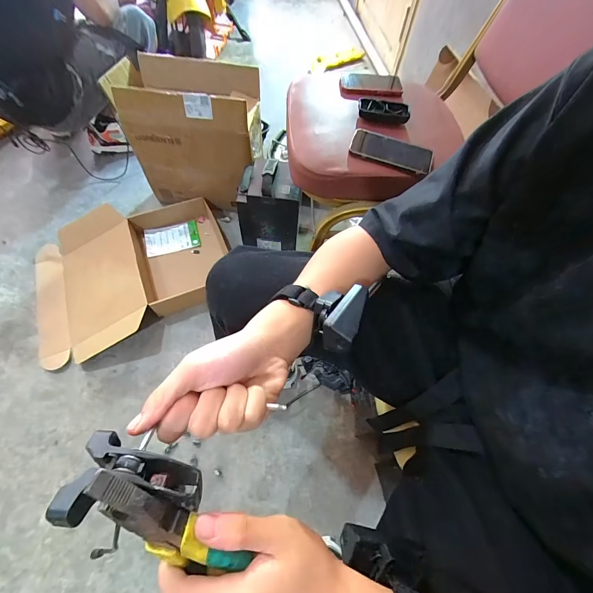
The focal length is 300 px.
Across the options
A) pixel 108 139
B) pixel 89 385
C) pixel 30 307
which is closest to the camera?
pixel 89 385

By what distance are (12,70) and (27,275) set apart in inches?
25.45

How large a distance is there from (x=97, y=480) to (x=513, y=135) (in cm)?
38.1

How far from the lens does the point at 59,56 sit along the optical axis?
2.960 feet

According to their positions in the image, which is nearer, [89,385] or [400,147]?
[400,147]

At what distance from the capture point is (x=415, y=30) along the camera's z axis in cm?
132.2

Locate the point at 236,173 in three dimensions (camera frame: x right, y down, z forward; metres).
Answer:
(-0.201, -0.416, 1.000)

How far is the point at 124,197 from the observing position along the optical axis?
1176 mm

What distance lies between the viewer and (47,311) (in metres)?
0.919

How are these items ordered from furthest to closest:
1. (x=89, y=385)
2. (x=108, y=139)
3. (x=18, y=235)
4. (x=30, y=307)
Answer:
(x=108, y=139) → (x=18, y=235) → (x=30, y=307) → (x=89, y=385)

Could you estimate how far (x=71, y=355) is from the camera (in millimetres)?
843

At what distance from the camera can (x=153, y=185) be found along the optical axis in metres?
1.059

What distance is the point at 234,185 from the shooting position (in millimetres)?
1049

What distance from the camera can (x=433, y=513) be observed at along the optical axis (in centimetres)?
34.5

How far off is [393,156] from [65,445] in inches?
40.51

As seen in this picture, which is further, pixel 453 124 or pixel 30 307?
pixel 30 307

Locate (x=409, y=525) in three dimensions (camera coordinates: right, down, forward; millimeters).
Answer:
(131, 265, 343)

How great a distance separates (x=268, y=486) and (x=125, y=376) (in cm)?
48.4

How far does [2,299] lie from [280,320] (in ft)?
3.697

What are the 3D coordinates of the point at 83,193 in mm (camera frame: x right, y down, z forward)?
(-844, -408, 1175)

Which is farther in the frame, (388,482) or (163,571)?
(388,482)

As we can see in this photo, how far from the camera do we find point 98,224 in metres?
1.006

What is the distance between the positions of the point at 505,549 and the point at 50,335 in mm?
1111
